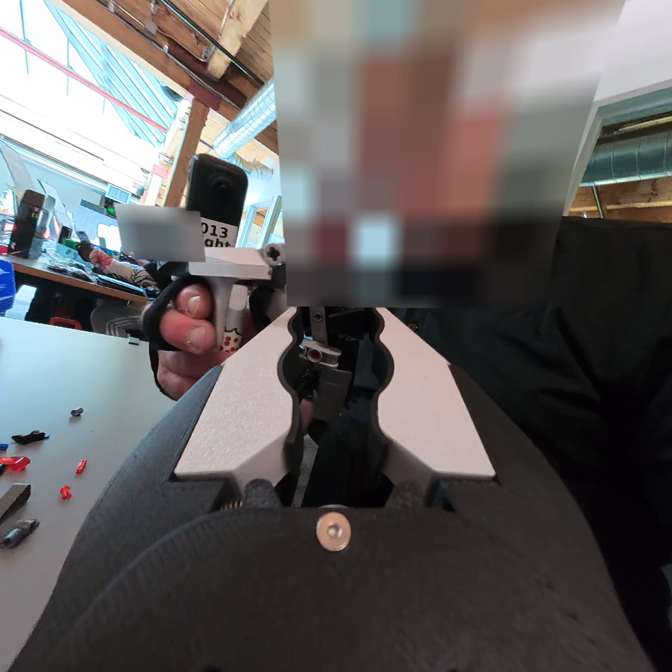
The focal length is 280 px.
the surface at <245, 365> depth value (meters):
0.093
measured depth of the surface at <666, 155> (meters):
1.655
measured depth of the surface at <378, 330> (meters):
0.114
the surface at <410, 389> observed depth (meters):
0.084
